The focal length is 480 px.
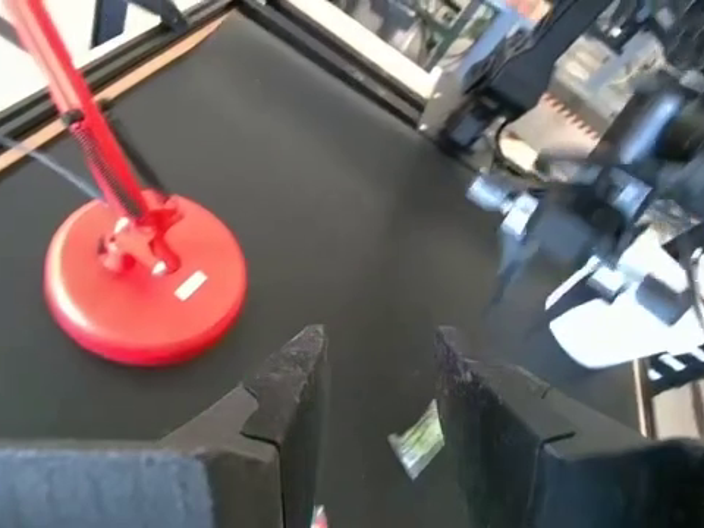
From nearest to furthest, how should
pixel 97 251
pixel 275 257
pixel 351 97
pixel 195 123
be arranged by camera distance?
pixel 97 251 → pixel 275 257 → pixel 195 123 → pixel 351 97

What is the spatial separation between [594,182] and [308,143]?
13.07 inches

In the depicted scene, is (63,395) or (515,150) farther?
(515,150)

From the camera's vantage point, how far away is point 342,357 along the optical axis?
16.95 inches

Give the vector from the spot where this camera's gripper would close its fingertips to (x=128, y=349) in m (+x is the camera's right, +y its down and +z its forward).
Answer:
(-0.165, 0.040, 0.218)

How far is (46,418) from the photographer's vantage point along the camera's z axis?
0.299 m

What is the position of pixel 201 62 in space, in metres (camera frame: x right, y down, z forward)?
(-0.178, -0.239, 0.558)

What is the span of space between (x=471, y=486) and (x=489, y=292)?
51.6 cm

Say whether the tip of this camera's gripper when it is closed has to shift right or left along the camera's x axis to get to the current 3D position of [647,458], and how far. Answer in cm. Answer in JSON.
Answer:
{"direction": "right", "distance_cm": 2.0}

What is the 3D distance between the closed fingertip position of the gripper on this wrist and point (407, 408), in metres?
0.345

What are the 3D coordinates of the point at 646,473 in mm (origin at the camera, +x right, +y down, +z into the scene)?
(27, 19, 43)

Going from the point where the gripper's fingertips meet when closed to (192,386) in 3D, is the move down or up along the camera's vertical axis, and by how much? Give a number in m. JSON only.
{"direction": "down", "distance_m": 0.073}

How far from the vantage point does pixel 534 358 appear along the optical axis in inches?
21.84

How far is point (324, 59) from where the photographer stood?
67.0 centimetres

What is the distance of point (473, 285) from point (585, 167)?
24.0 cm

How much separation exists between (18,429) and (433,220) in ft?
1.535

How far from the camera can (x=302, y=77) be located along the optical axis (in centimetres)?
63.8

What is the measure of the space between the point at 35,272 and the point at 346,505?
0.957 ft

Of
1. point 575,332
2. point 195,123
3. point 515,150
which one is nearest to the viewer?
point 195,123

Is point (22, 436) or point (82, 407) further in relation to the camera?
point (82, 407)

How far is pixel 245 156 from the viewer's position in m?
0.509

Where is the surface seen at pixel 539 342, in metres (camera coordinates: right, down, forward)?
(0.225, 0.094, 0.574)

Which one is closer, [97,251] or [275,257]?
[97,251]

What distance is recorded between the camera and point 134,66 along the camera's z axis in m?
0.501

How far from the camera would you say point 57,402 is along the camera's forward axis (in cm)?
30.7

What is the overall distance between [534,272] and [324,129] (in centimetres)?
33.8

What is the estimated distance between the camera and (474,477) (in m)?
0.081
